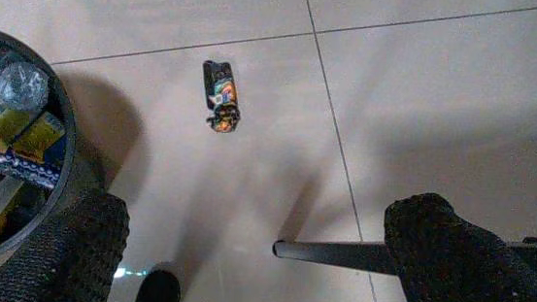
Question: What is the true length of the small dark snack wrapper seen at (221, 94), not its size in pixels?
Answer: 12.5 cm

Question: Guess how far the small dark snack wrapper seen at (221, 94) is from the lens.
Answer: 67.7 cm

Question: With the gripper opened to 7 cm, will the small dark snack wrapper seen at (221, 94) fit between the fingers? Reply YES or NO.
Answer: YES

